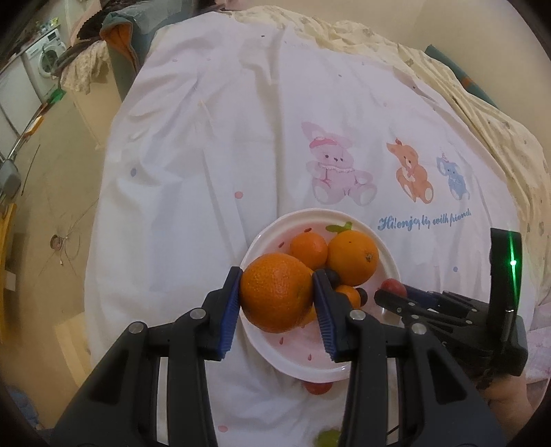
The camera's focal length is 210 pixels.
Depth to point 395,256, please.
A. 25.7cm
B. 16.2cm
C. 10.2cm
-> A. 25.7cm
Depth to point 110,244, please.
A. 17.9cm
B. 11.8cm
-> A. 17.9cm
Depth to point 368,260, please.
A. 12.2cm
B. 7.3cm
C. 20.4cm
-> C. 20.4cm
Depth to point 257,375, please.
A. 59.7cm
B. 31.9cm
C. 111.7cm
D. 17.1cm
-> D. 17.1cm
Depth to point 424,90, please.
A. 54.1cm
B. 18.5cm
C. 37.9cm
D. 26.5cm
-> A. 54.1cm
